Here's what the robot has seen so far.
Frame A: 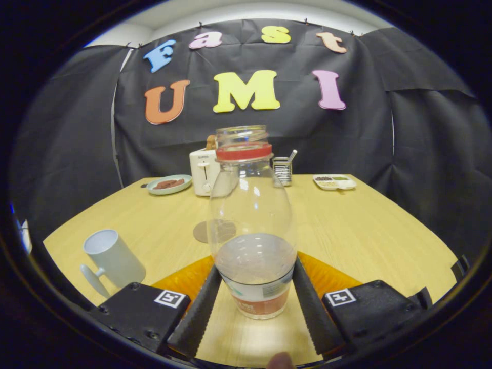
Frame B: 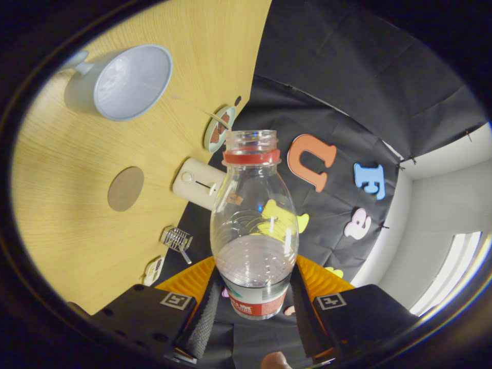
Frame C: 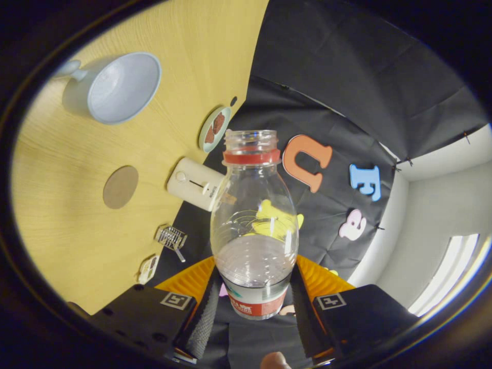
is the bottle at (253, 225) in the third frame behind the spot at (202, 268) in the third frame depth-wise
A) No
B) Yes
A) No
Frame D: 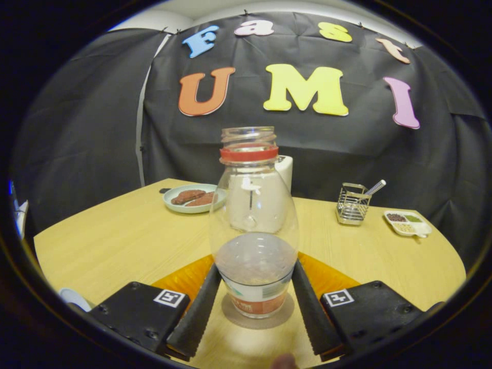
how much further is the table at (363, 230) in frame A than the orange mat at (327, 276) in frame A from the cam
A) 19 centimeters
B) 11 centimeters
A) 19 centimeters
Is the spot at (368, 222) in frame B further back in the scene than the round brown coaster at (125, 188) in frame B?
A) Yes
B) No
A) Yes
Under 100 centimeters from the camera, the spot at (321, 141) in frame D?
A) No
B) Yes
B) Yes
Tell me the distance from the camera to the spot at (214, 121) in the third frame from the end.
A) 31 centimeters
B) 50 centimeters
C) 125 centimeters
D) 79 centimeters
B) 50 centimeters
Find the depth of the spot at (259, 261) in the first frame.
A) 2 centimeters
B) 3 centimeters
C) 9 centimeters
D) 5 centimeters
C) 9 centimeters
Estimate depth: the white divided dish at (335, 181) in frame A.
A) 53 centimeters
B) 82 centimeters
A) 53 centimeters
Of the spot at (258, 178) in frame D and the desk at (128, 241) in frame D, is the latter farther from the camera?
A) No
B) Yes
B) Yes
